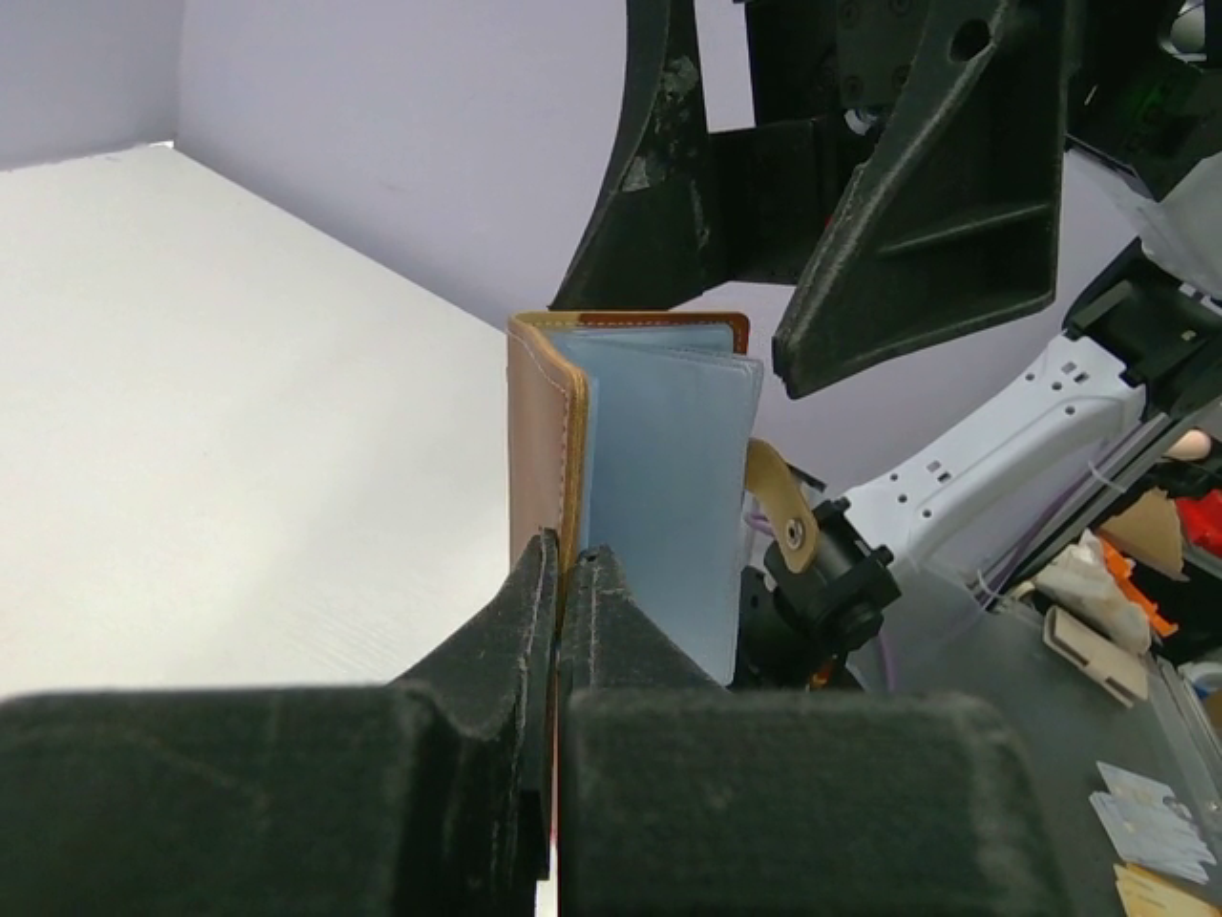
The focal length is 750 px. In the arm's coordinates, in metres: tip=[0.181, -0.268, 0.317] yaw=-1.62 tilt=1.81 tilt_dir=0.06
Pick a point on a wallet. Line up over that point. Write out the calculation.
Wallet: pixel (631, 402)
Going straight down, the gripper lands: below the picture
Error right in the picture ≈ 0.002 m
Error up in the picture ≈ 0.035 m
Picture right, in the arm's axes = (cos(yaw), sin(yaw)) = (cos(-1.62), sin(-1.62)) = (-0.049, -0.999)
Picture up, in the arm's axes = (-sin(yaw), cos(yaw)) = (0.999, -0.049)
Move = error right × picture right + error up × picture up = 0.002 × (-0.049, -0.999) + 0.035 × (0.999, -0.049) = (0.035, -0.004) m
Goal = tip + move = (0.181, -0.268) + (0.035, -0.004) = (0.216, -0.272) m
Length of the move = √(0.035² + (-0.004)²) = 0.035 m
Already lined up (within 0.02 m)? 0.035 ≥ 0.02, so no
